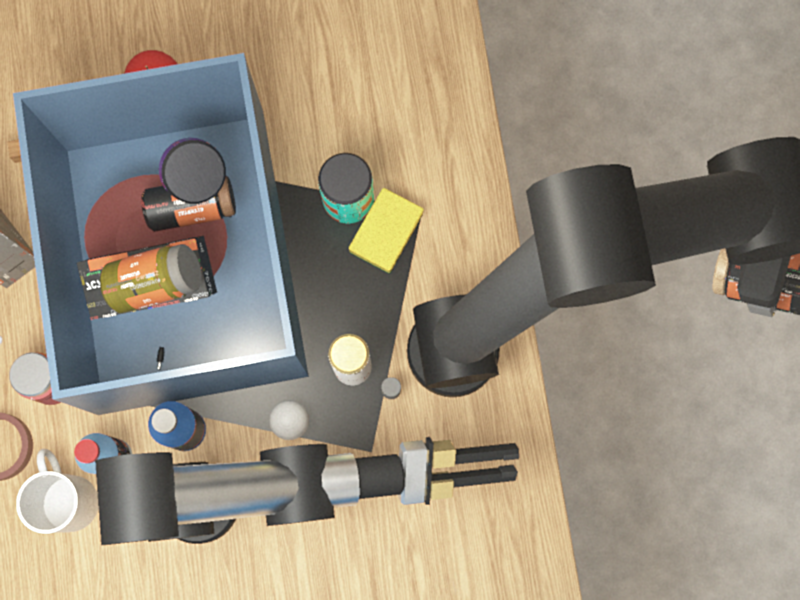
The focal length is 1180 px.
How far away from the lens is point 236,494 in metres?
1.317

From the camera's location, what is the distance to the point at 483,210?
171.3cm

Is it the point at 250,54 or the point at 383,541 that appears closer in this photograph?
the point at 383,541

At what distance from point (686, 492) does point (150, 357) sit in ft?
3.962

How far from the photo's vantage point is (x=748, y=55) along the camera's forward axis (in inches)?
100.34

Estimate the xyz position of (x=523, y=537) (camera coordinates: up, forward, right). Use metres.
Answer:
(-0.327, 1.626, 0.170)

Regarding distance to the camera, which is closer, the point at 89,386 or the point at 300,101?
the point at 89,386

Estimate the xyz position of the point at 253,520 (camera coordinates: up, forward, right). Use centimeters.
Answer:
(-30.5, 163.0, -20.2)

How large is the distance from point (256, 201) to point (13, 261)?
347 millimetres

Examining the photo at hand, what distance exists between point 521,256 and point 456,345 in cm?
32.0

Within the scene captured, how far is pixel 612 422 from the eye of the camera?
240.2cm

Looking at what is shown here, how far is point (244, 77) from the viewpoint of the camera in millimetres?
1517

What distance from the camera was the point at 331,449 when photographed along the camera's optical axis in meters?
1.649

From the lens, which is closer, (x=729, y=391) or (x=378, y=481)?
(x=378, y=481)

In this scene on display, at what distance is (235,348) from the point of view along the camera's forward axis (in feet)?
5.481

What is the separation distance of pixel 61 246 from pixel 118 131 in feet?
0.669

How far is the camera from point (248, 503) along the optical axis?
1.333 meters
